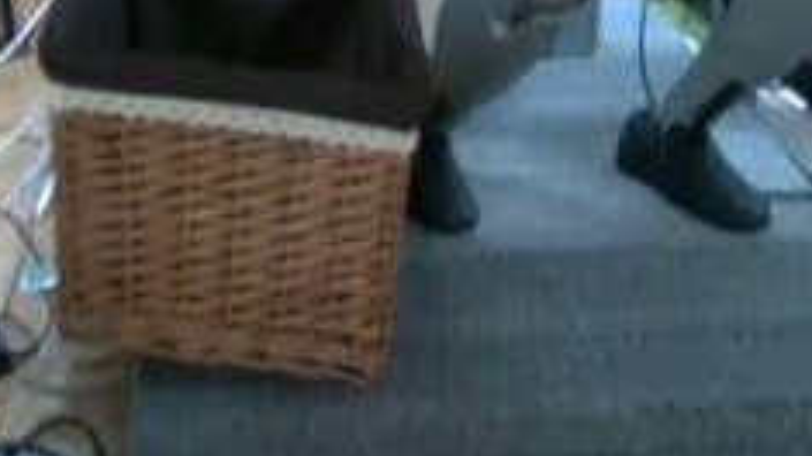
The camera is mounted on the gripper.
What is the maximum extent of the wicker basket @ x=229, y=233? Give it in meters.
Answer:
Roughly 0.291 m at its longest.
